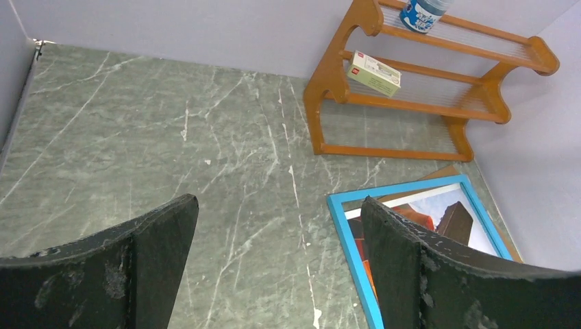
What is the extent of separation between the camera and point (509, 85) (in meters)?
0.85

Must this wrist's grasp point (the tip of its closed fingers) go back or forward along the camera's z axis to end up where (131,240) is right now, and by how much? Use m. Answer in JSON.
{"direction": "back", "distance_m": 0.060}

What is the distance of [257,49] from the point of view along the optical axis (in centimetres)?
70.8

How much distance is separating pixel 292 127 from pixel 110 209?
0.41 metres

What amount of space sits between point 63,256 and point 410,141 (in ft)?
2.82

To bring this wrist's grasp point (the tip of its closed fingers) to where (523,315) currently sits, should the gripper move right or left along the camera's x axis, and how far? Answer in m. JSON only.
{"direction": "right", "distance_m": 0.046}

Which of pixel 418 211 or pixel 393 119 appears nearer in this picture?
pixel 418 211

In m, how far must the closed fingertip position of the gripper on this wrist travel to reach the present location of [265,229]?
0.44

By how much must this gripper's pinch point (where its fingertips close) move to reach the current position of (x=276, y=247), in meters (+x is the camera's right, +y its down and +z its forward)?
(-0.019, 0.137, 0.413)

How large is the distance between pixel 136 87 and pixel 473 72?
872 mm

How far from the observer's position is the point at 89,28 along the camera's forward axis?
1.981 ft

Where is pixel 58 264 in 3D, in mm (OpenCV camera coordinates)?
(-50, 21, 63)

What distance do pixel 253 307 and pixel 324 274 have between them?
0.485ft

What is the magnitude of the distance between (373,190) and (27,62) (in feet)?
2.51

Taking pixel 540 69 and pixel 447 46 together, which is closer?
pixel 447 46

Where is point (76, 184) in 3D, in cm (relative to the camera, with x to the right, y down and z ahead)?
(-36.3, 3.1, 49.8)

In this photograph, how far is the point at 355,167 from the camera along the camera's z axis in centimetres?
72.0

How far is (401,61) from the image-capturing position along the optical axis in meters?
0.75

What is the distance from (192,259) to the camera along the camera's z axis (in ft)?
1.66

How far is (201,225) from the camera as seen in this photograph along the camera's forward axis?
0.54 meters

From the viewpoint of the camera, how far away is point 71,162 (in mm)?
513

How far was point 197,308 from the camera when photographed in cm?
47.3

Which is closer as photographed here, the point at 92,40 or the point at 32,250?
the point at 32,250

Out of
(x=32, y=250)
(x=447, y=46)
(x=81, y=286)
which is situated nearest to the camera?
(x=81, y=286)

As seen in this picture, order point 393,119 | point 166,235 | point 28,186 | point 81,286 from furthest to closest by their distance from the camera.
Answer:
1. point 393,119
2. point 28,186
3. point 166,235
4. point 81,286

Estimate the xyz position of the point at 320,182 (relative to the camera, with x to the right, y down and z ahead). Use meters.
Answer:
(0.069, 0.036, 0.666)

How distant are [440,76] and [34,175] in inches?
35.38
